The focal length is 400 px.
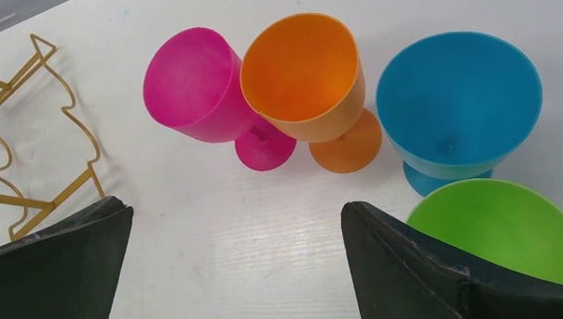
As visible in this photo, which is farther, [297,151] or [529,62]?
[297,151]

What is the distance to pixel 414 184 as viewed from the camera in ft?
1.28

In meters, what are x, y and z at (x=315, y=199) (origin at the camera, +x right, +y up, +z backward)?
(0.034, -0.041, -0.420)

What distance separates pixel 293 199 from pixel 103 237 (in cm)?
31.8

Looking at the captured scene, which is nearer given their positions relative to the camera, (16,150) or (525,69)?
(525,69)

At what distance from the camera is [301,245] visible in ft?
1.35

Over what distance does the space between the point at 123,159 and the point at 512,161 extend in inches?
17.17

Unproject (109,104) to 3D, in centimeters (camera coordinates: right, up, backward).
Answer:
(-24.6, 7.8, -55.1)

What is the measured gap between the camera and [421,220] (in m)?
0.24

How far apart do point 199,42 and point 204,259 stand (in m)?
0.24

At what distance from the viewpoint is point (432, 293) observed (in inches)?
3.31

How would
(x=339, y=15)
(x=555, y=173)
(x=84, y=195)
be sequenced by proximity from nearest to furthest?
(x=555, y=173) < (x=339, y=15) < (x=84, y=195)

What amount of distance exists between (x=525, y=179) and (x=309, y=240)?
19.7 centimetres

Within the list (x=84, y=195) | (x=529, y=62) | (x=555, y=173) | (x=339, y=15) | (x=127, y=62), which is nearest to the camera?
(x=529, y=62)

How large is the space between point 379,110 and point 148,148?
0.35 meters

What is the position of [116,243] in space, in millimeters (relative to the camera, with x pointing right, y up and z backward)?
(-55, -28, -128)

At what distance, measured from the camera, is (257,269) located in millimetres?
420

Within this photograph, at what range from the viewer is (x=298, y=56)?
0.32 meters

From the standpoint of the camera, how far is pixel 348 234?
146mm

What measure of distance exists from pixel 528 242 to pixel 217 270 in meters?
0.29

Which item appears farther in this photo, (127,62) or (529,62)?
(127,62)

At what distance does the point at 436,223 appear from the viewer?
0.25 metres

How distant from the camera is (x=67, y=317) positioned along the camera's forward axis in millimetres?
92
